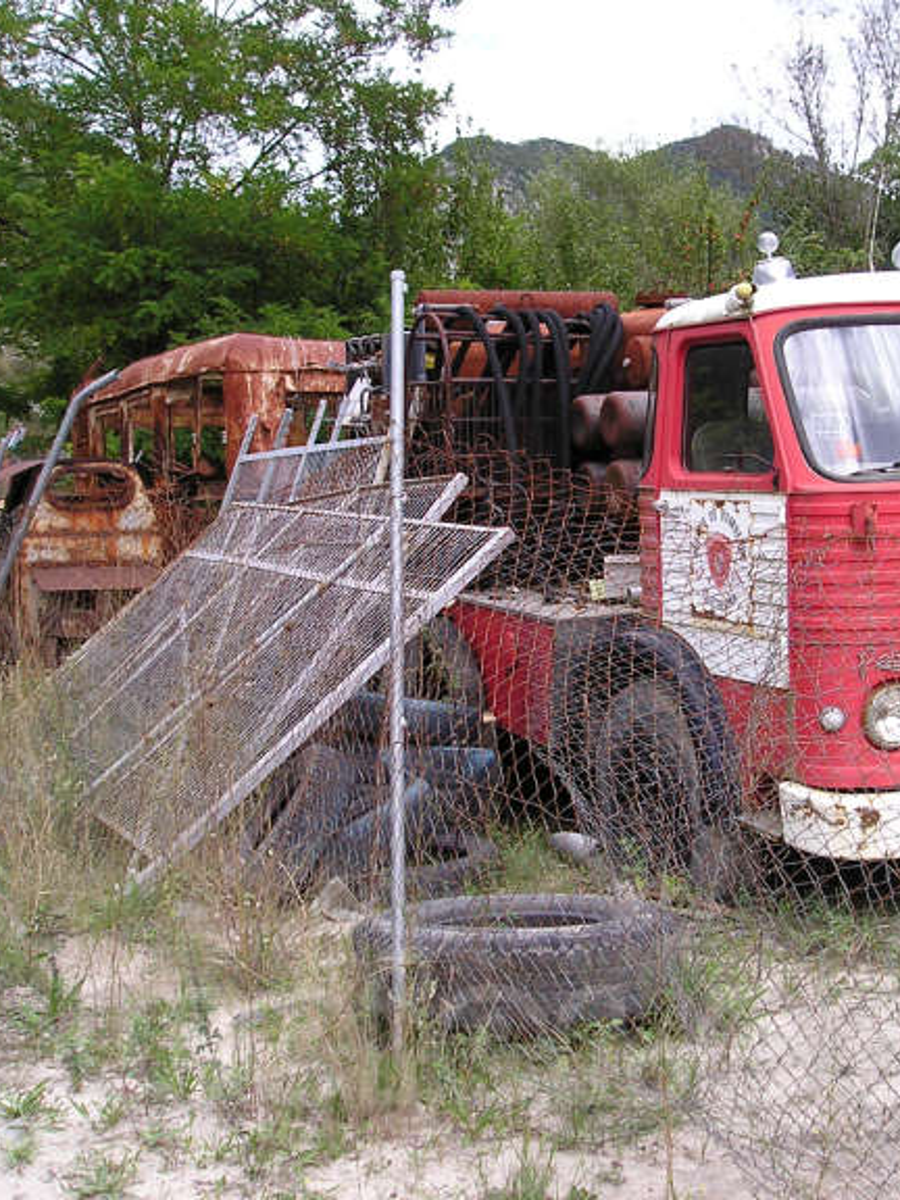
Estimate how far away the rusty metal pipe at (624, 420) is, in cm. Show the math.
Edges: (624, 391), (624, 457)
Actual size ≈ 32.2 cm
Size in pixels = 457 − 391 = 66 px
Focal length ≈ 1340 px
Depth = focal length × actual size / size in pixels = 1340 × 32.2 / 66 = 653.8 cm
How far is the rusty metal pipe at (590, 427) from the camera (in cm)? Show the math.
Edges: (589, 394), (584, 454)
Actual size ≈ 30.5 cm
Size in pixels = √((589 − 584)² + (454 − 394)²) = 60 px
Depth = focal length × actual size / size in pixels = 1340 × 30.5 / 60 = 681.2 cm
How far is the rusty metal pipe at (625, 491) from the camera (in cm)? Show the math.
Edges: (626, 458), (617, 515)
Actual size ≈ 26.5 cm
Size in pixels = √((626 − 617)² + (515 − 458)²) = 58 px
Depth = focal length × actual size / size in pixels = 1340 × 26.5 / 58 = 612.2 cm
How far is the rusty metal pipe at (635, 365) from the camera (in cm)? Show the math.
Edges: (639, 335), (636, 388)
Actual size ≈ 28.4 cm
Size in pixels = √((639 − 636)² + (388 − 335)²) = 53 px
Depth = focal length × actual size / size in pixels = 1340 × 28.4 / 53 = 718.0 cm
